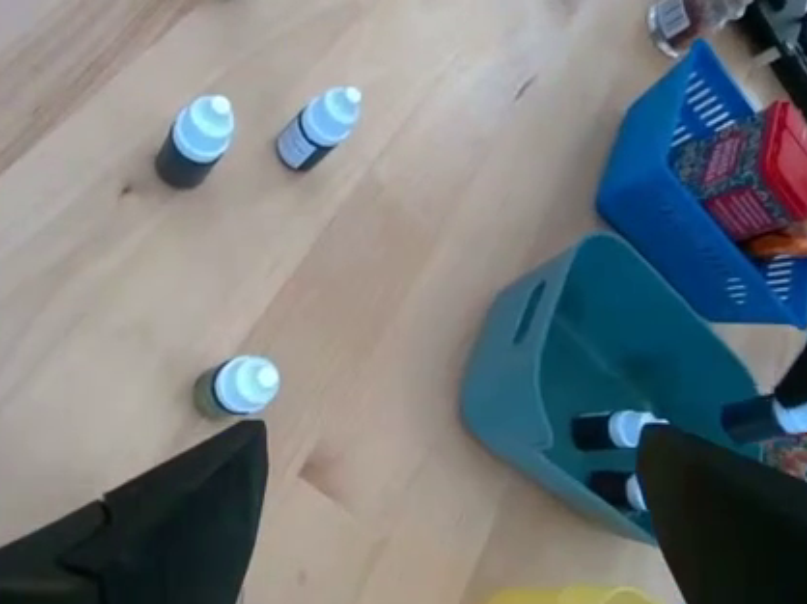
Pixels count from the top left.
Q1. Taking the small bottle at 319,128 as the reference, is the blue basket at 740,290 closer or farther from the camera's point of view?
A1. Farther.

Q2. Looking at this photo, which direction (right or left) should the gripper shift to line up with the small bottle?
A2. Left.

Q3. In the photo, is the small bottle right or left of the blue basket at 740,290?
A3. Left.

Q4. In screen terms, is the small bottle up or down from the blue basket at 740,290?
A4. Up.

